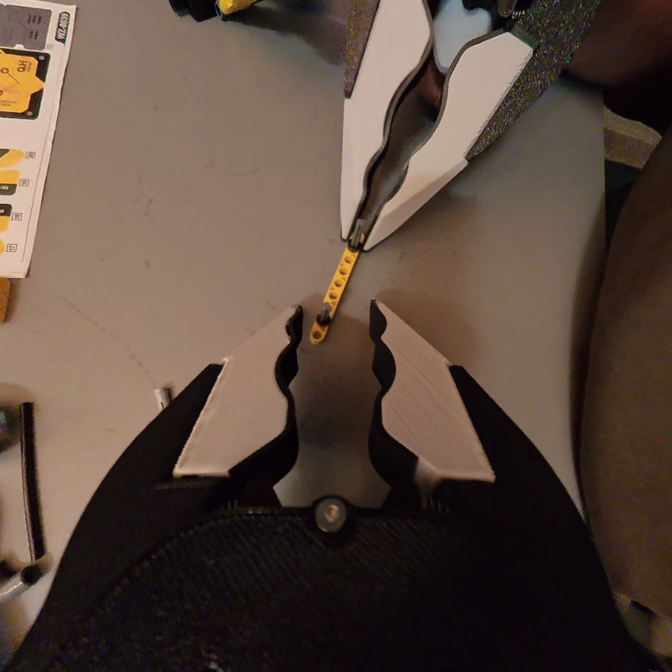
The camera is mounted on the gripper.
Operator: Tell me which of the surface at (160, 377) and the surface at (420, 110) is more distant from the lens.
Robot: The surface at (420, 110).
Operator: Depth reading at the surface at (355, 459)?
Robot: 14.4 centimetres.
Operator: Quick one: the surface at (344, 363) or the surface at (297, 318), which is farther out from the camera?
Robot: The surface at (344, 363).
